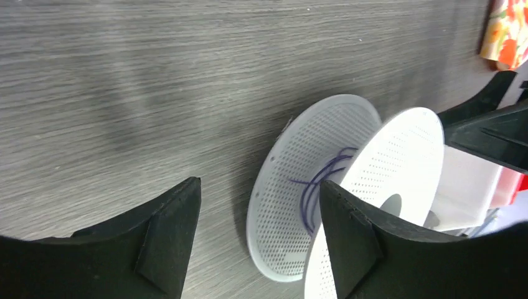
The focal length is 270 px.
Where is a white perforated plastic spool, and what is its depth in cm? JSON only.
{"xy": [338, 124], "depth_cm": 25.4}
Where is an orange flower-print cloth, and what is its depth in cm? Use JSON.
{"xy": [505, 45], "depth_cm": 36.5}
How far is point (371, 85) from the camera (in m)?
0.277
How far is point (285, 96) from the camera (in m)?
0.220
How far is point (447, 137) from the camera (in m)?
0.254
